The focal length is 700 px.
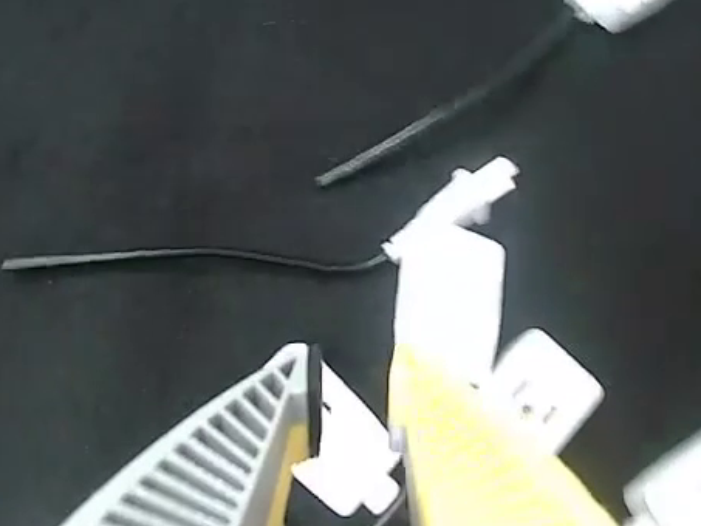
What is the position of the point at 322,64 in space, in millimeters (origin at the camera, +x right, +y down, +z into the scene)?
(-11, -75, 266)

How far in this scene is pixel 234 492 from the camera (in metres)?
0.093

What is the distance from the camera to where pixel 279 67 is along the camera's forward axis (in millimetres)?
264

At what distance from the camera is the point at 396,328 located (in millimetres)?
225

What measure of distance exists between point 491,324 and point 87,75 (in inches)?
6.58

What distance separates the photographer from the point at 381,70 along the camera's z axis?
0.881ft

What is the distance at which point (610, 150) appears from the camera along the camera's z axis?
0.885ft

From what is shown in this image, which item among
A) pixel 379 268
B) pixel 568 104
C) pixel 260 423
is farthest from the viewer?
pixel 568 104

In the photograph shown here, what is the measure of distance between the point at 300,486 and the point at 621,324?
125 millimetres

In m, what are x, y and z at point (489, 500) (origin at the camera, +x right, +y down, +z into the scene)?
(0.018, 0.031, 0.094)

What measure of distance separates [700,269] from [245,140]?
17.3cm

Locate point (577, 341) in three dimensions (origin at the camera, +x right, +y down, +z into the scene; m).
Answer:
(0.079, 0.027, 0.246)

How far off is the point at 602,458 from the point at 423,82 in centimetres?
14.9

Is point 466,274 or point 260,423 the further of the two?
point 466,274

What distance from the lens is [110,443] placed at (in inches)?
8.58

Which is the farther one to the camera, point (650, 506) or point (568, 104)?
point (568, 104)

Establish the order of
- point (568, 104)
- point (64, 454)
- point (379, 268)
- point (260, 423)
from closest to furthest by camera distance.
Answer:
point (260, 423) → point (64, 454) → point (379, 268) → point (568, 104)

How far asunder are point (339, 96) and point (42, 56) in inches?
4.23

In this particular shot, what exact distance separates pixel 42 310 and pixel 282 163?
0.094 metres

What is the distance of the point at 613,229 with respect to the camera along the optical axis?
0.260m

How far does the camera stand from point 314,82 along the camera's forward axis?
10.38 inches

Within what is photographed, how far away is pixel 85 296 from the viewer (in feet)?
0.755

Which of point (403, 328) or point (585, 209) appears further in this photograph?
point (585, 209)
